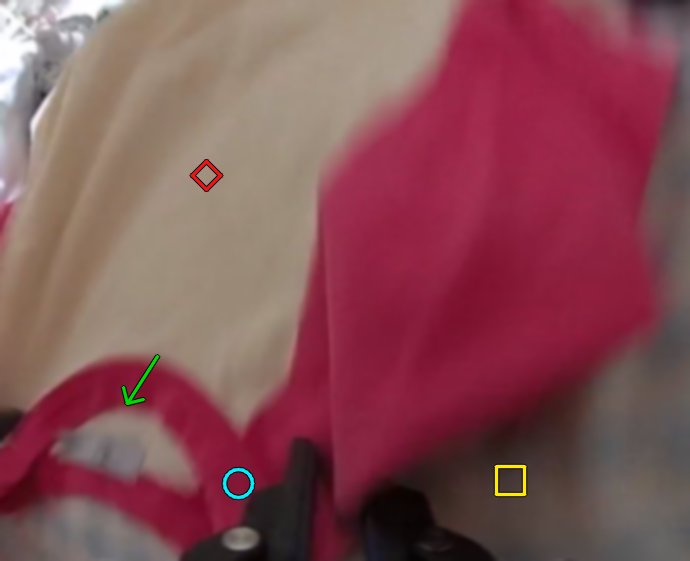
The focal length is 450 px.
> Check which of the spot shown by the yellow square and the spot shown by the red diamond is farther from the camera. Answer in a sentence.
My answer is the spot shown by the red diamond.
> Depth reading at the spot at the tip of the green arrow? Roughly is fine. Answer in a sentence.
The depth is 17 cm.
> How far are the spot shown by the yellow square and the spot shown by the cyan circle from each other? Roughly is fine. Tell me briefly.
Straight line: 8 cm.
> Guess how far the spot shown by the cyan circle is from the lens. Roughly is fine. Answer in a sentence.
I'd estimate 13 cm.
